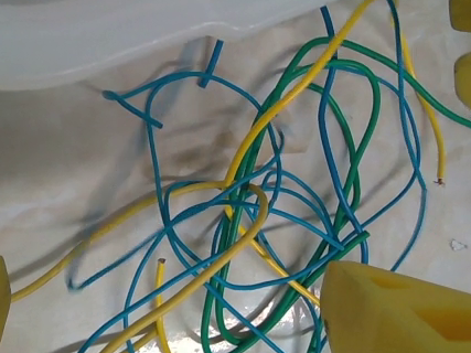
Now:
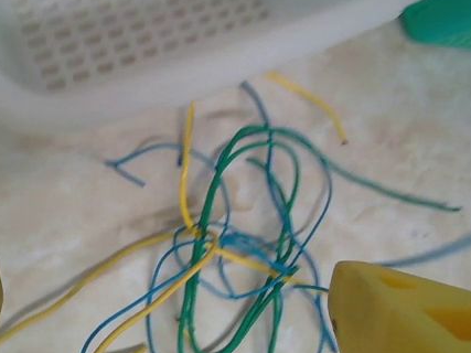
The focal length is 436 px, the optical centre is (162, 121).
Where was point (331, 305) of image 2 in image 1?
on the gripper
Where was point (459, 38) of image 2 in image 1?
out of view
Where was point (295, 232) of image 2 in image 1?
[359, 181]
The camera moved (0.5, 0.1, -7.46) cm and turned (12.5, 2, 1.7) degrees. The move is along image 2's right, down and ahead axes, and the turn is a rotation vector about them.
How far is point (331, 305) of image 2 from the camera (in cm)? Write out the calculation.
Same point in image 1: it moves with the camera, so can't triangulate
Depth ≈ 9.6 cm
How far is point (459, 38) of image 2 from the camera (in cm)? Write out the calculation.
Same point in image 1: out of view, so can't triangulate
Depth ≈ 33.0 cm
